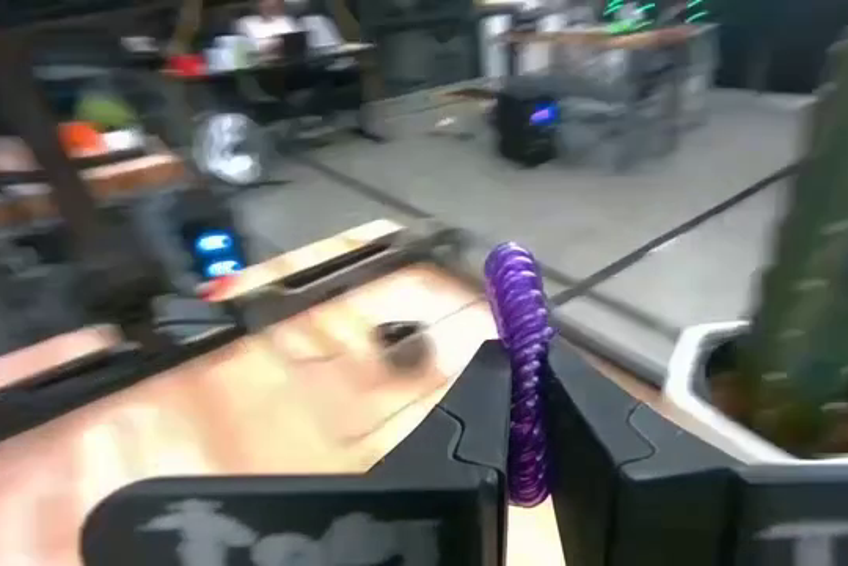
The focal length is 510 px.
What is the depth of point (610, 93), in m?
3.56
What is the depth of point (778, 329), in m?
0.27
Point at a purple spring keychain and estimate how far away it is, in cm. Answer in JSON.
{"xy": [517, 340], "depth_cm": 10.2}
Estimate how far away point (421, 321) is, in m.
0.58
